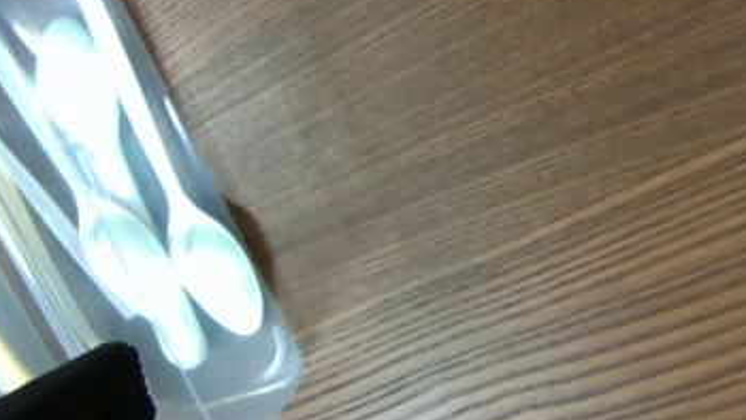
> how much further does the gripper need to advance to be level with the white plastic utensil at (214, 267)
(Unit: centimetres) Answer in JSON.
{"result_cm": 17.1}
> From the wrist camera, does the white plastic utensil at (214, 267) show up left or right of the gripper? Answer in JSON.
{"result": "left"}
